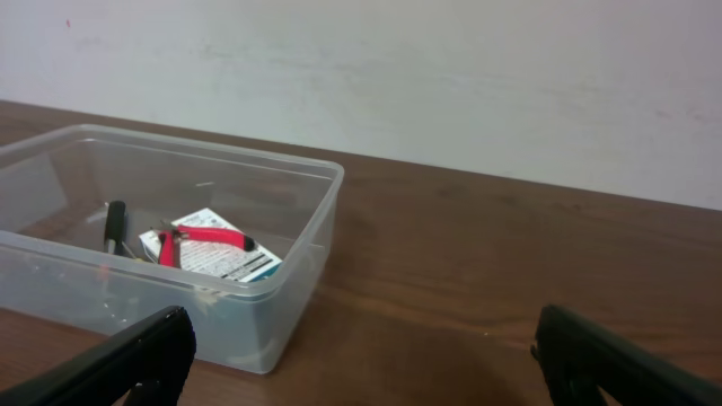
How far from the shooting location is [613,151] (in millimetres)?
541

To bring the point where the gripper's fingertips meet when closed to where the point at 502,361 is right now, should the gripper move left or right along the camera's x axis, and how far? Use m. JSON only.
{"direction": "right", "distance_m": 0.117}

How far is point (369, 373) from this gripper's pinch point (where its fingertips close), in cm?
20.5

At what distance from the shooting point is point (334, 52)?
0.562 metres

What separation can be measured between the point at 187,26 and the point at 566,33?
1.872ft

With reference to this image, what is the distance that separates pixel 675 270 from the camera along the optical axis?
0.411m

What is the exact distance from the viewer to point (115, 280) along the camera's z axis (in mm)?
234

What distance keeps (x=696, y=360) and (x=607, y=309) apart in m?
0.069

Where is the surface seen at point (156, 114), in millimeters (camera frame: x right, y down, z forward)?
(-386, -167, 696)

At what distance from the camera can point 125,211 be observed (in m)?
0.423

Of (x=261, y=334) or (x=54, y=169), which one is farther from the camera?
(x=54, y=169)

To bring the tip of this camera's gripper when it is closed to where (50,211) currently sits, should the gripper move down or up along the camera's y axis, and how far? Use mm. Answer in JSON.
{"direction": "up", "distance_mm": 24}

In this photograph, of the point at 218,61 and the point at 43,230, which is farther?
the point at 218,61

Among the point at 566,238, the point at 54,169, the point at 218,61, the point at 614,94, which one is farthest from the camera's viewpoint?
the point at 218,61

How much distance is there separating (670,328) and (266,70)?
24.07 inches

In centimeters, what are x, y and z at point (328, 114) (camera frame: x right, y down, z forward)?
(-4.9, -14.6, 61.7)

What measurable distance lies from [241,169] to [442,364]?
0.266 meters

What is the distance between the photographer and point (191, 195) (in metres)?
0.418

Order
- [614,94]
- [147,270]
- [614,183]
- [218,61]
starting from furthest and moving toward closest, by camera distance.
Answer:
[218,61]
[614,183]
[614,94]
[147,270]

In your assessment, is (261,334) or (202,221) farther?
(202,221)

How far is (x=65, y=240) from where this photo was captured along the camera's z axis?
38.7cm

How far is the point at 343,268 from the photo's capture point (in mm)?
378

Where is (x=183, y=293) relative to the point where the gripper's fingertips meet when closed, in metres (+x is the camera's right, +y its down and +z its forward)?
(-0.107, 0.022, 0.130)

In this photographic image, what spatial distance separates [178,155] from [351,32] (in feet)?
1.024

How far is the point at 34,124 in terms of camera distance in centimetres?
66.7

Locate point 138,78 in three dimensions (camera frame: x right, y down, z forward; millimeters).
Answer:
(-403, -226, 666)

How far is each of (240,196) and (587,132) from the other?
1.625ft
